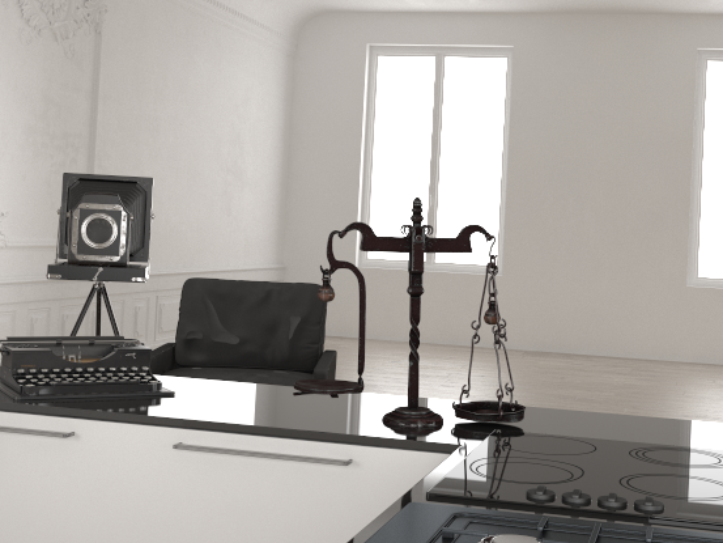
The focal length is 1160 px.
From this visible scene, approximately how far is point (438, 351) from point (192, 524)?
1014 cm

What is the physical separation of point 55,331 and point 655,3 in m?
6.97

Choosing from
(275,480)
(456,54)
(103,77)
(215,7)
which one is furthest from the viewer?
(456,54)

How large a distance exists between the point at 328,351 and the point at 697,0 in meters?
7.05

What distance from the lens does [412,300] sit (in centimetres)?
250

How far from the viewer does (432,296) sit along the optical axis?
43.7ft

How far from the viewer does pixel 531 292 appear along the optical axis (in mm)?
12998

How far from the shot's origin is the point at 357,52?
532 inches

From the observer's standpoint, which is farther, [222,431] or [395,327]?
[395,327]

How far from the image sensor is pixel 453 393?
9.34m

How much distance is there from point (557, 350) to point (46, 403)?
10.8 metres

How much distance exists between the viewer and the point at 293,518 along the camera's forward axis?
2.37 metres

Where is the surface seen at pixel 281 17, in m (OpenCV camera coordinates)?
(-0.90, -2.88, 13.05)

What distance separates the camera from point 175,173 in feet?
35.9

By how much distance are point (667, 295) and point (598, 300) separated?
761 millimetres

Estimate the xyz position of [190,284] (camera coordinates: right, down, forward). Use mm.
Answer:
(-962, 70, 6610)

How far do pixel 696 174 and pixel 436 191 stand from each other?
297 centimetres

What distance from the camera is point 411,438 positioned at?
231 centimetres

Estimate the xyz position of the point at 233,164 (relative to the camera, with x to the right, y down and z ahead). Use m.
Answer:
(-1.34, -1.13, 12.22)

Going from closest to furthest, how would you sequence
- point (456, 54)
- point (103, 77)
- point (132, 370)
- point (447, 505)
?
point (447, 505)
point (132, 370)
point (103, 77)
point (456, 54)

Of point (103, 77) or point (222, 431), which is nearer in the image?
point (222, 431)

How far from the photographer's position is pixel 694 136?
1259cm

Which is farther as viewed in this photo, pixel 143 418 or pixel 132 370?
pixel 132 370
